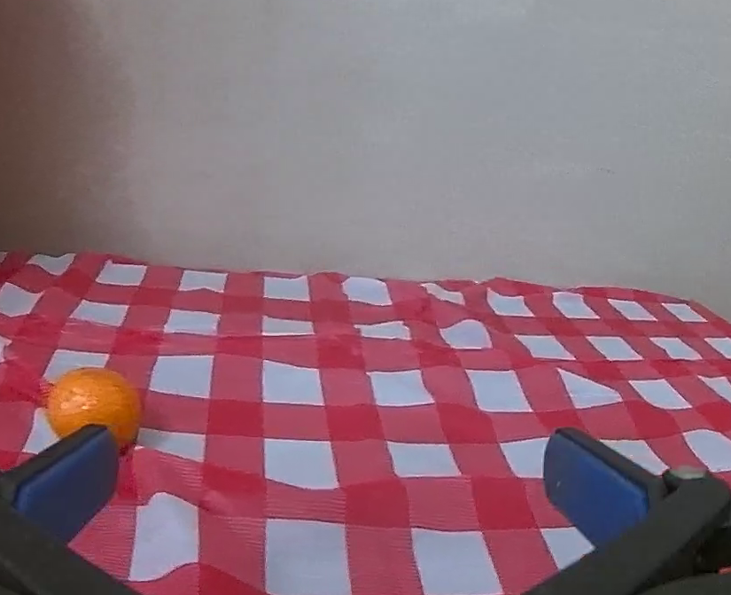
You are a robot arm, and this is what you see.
Operator: What depth does the camera see the spot at pixel x=365, y=402 at? Answer in millimetres.
Robot: 325 mm.
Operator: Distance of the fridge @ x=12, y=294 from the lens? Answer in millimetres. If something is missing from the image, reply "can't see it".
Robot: can't see it
